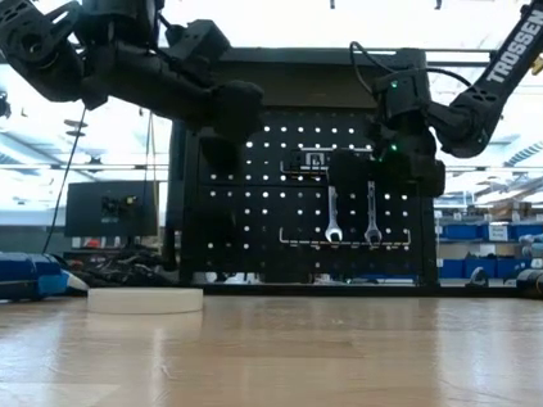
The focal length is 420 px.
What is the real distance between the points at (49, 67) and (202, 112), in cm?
15.3
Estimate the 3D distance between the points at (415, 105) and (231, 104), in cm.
25.9
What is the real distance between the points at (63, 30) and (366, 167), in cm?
43.9
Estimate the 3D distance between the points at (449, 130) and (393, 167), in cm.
9.9
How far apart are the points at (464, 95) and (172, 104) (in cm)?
34.8
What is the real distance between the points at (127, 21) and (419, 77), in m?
0.372
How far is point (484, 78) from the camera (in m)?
0.514
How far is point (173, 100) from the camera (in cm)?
44.8
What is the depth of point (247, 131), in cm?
44.4
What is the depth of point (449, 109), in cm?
51.3
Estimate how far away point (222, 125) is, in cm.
44.2
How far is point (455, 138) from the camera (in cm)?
51.3
